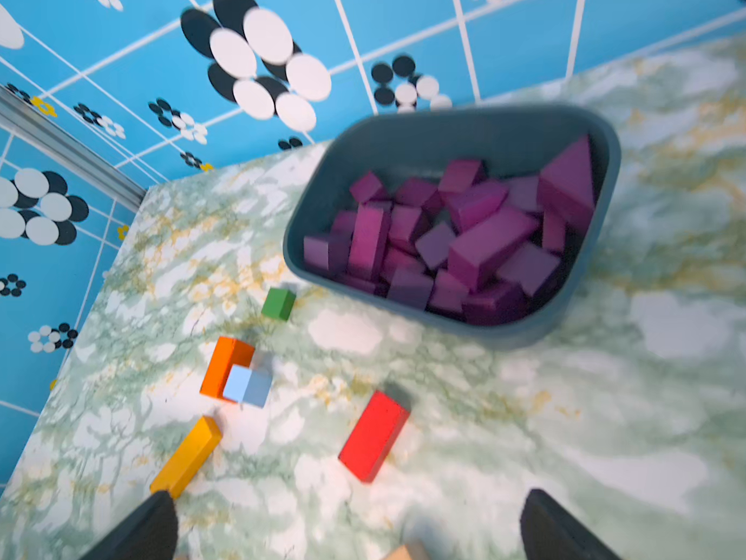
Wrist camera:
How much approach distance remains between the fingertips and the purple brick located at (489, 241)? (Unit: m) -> 0.185 m.
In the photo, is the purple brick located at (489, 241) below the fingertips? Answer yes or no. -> No.
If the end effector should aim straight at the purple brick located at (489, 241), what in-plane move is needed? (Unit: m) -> Right: 0.104 m; up: 0.010 m.
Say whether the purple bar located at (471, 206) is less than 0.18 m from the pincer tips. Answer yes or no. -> No.
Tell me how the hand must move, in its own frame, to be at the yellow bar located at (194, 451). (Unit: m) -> Left: 0.145 m; down: 0.195 m; forward: 0.196 m.
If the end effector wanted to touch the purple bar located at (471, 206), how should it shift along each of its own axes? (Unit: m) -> Right: 0.099 m; up: 0.026 m; forward: 0.216 m.
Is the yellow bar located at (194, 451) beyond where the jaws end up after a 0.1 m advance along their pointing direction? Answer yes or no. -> Yes.
